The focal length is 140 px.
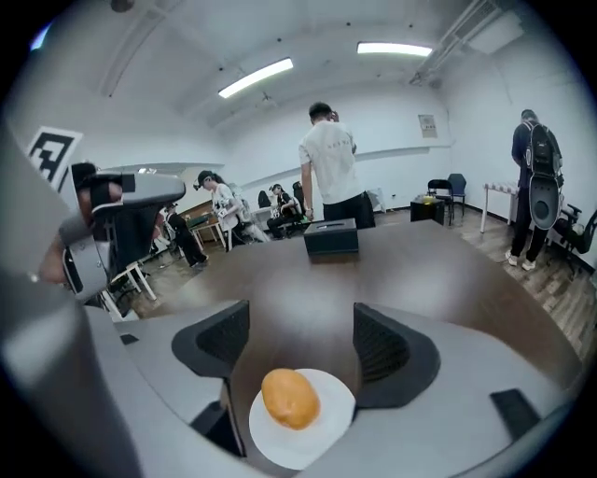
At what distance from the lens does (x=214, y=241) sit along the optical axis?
5.21 m

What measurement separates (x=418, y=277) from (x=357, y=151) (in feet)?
12.17

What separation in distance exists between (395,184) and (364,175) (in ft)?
2.81

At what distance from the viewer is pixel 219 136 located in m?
3.46

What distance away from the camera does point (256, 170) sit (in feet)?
12.52

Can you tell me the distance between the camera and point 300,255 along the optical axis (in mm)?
641

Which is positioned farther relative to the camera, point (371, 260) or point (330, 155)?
point (330, 155)

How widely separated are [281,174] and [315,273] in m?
3.81

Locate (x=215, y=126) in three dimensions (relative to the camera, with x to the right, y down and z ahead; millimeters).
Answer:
(-2398, -3096, 3121)

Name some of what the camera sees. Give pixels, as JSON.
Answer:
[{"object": "round white plate", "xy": [330, 427]}]

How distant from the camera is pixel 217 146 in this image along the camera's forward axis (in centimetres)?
341.8

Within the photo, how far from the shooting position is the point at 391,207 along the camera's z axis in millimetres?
3414

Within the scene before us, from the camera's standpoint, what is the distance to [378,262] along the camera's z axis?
43.8 cm

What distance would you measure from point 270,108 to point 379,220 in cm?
406.9

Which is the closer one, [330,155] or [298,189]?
[330,155]

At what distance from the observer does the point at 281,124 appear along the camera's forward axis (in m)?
3.20

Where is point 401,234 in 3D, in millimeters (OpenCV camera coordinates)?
(460, -1, 559)

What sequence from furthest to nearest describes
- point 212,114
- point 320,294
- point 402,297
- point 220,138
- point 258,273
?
1. point 220,138
2. point 212,114
3. point 258,273
4. point 320,294
5. point 402,297
